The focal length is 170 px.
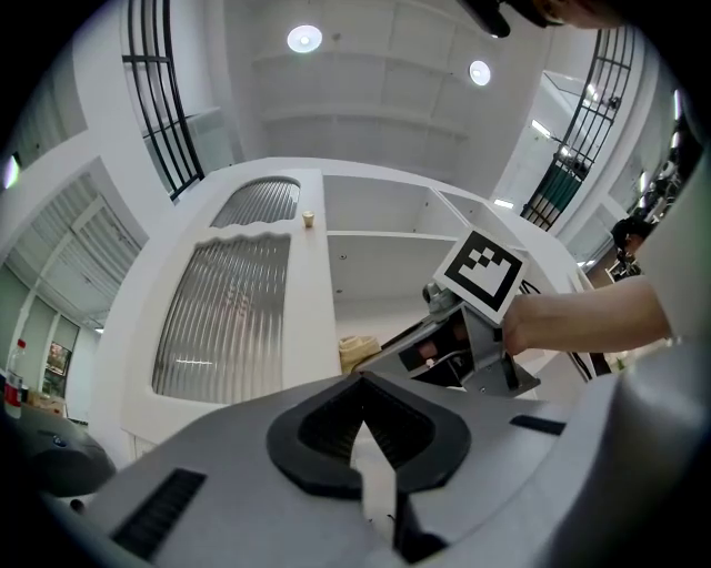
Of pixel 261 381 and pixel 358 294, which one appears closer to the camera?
pixel 261 381

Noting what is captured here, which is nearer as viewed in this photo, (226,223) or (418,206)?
(226,223)

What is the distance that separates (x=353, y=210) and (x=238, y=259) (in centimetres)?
45.2

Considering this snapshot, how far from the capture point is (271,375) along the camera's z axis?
144 millimetres

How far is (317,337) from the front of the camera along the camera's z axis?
0.559 ft

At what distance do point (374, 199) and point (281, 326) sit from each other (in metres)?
0.538

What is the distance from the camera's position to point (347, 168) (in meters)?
1.297

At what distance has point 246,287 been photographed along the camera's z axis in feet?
0.651

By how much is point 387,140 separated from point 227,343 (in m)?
4.156

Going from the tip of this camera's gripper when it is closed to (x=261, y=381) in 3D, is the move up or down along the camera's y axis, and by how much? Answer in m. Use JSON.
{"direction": "down", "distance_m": 0.040}

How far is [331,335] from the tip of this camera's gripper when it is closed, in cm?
7.5

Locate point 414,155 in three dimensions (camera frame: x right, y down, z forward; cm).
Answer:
(124.8, -293.9, 309.0)

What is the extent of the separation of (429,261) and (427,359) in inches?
12.55

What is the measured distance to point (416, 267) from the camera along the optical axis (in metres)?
0.413

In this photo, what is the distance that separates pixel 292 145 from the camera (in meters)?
2.649

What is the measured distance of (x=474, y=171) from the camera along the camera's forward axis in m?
3.119

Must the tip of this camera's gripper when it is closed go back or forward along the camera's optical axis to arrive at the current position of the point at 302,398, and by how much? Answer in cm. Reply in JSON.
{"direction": "back", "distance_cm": 4.2}

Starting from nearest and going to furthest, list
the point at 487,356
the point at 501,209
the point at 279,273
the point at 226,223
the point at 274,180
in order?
the point at 487,356, the point at 279,273, the point at 226,223, the point at 274,180, the point at 501,209

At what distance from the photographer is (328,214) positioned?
565mm

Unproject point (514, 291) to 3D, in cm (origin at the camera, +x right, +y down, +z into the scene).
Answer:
(12.0, 0.3, 10.2)

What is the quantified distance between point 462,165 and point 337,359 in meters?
4.827

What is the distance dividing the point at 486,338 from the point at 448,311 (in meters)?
0.036

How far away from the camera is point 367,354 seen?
0.542 feet

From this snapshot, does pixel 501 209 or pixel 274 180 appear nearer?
pixel 274 180

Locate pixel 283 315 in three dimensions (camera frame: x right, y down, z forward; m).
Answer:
(-0.085, 0.033, 0.180)

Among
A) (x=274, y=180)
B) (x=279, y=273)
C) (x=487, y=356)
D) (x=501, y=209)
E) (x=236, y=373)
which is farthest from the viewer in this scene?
(x=501, y=209)

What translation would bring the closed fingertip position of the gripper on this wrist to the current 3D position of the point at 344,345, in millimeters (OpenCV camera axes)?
(-23, 9, 62)
